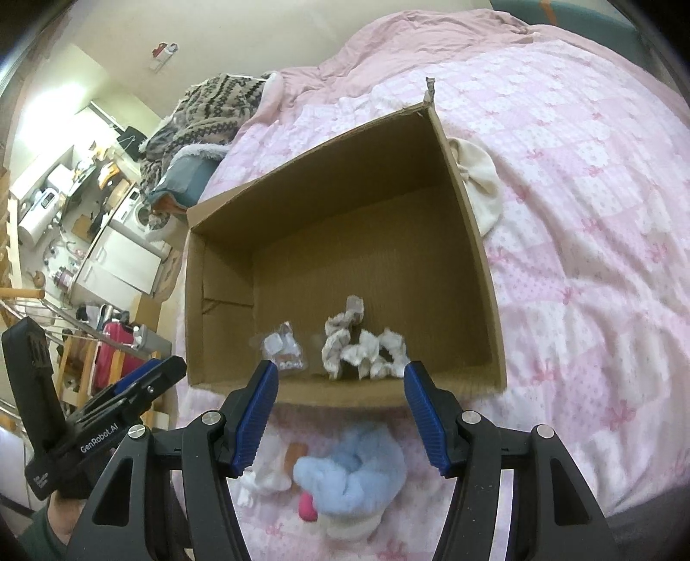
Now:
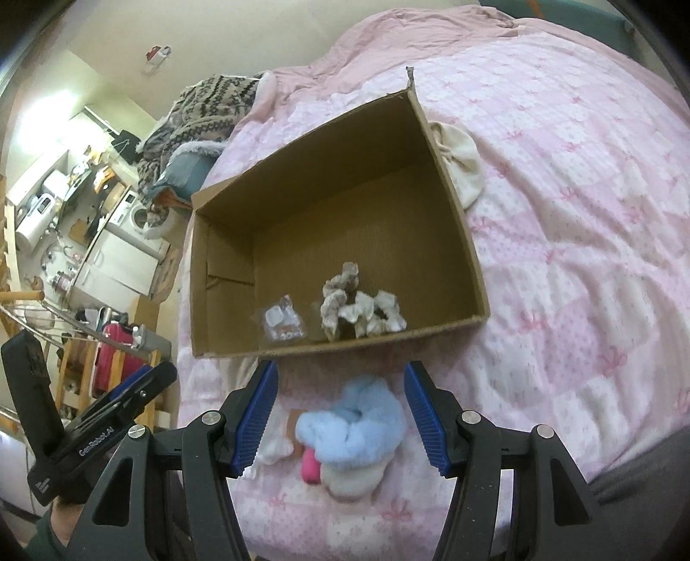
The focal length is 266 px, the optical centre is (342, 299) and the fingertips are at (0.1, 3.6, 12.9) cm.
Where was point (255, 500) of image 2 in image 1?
[252, 526]
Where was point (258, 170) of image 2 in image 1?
[260, 187]
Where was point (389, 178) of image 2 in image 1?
[401, 199]
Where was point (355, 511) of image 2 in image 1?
[351, 550]
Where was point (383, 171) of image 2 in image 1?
[394, 191]
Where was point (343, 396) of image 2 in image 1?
[344, 438]
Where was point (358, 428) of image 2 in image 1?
[357, 479]
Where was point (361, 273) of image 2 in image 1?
[367, 308]
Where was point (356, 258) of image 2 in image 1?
[362, 289]
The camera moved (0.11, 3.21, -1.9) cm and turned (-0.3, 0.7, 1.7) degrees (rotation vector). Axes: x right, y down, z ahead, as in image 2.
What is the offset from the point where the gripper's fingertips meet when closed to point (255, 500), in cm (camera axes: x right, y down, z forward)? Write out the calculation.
In image 1: (252, 526)
Lens distortion: too large to triangulate
Depth ~ 22.0 cm
Right of the camera ~ -9.7 cm
Down from the camera ~ 22.3 cm
From the fingertips = (right, down, depth) - fingertips = (-9.7, 22.3, 22.0) - (0.1, 3.6, 12.9) = (-9.8, 18.7, 9.1) cm
Between the fingers? no
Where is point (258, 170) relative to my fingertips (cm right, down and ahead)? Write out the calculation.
In image 1: (260, 187)
Lens distortion: too large to triangulate
Depth ~ 24.0 cm
Right of the camera ~ -8.6 cm
Down from the camera ~ -13.2 cm
From the fingertips = (right, down, depth) - fingertips = (-8.6, -13.2, 24.0) - (0.1, 3.6, 12.9) = (-8.7, -16.8, 11.1) cm
Between the fingers? no
